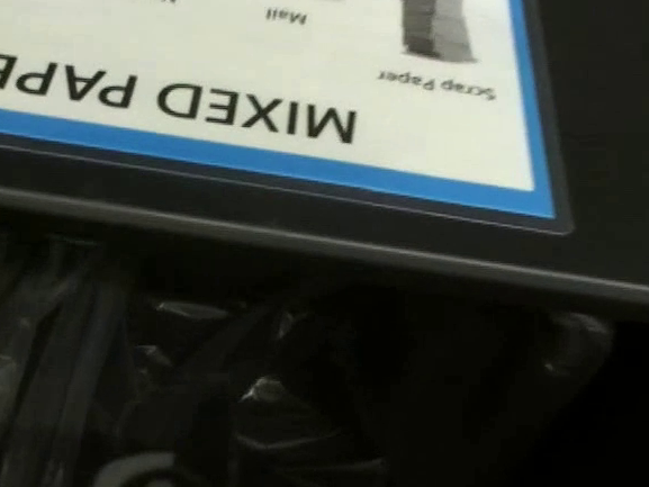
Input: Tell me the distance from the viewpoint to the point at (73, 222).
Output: about 10.4in
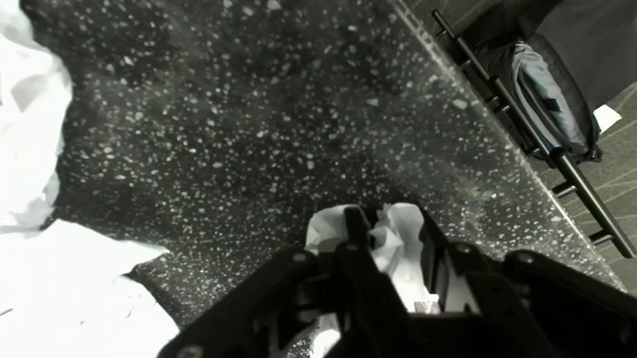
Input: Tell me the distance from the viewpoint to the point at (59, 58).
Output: about 5.0in
